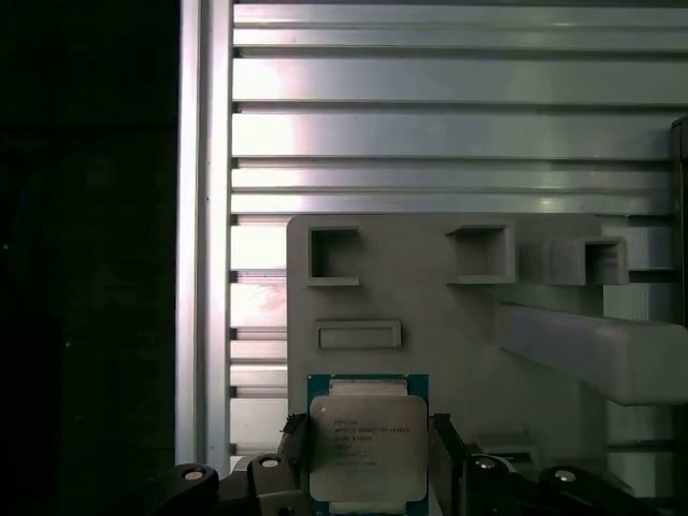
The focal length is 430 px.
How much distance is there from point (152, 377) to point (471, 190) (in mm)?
1074

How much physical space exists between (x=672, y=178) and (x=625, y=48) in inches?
3.92

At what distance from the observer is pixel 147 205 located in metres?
1.135

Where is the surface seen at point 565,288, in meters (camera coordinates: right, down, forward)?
(0.154, 0.017, 0.291)

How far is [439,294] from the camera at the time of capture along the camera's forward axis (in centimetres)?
29.0

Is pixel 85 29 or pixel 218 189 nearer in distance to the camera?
pixel 218 189

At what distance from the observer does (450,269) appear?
29.0 cm

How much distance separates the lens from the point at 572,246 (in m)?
0.258

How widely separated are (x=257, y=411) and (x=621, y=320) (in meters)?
0.225

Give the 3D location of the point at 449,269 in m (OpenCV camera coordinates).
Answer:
(0.073, 0.004, 0.290)

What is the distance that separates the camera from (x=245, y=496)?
101mm

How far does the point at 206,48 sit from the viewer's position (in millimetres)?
301

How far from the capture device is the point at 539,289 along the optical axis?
0.291m

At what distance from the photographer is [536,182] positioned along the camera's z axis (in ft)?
0.985

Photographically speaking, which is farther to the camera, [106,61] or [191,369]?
[106,61]

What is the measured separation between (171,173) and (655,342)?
1.170 metres
